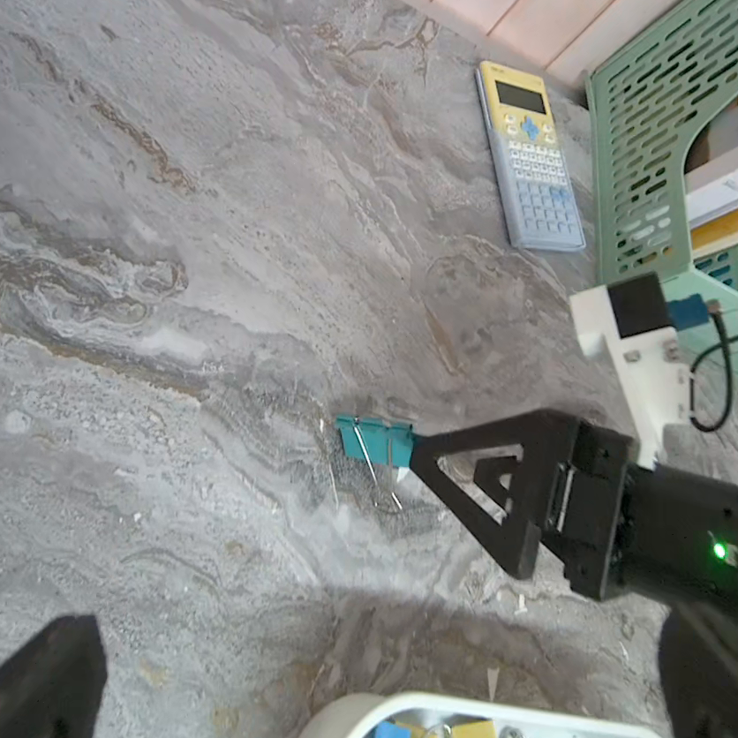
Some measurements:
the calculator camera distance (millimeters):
492
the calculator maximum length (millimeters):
160
